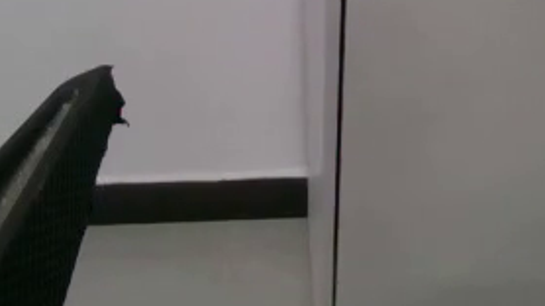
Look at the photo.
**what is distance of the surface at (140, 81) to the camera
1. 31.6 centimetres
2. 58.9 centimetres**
2.

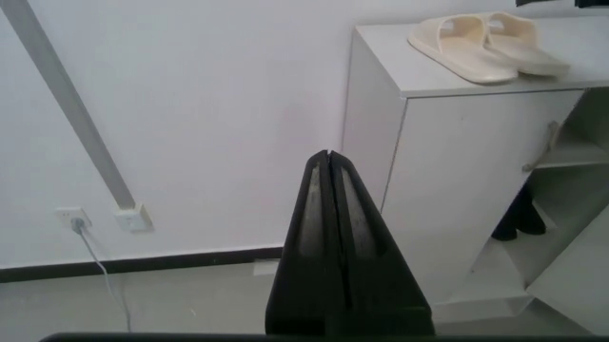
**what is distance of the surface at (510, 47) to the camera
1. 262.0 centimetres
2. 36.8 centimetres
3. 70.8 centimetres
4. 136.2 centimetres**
2.

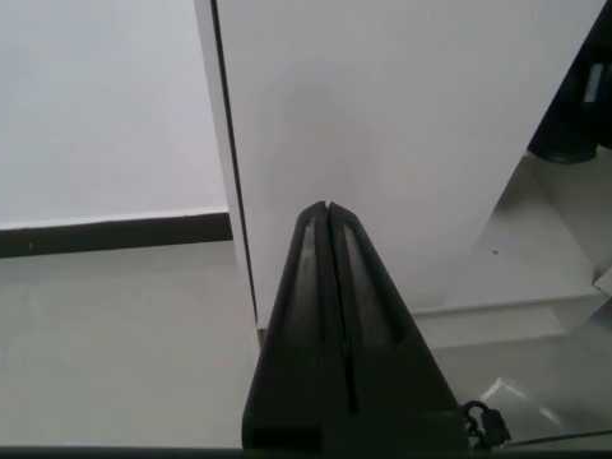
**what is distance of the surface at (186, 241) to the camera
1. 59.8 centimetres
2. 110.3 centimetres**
1.

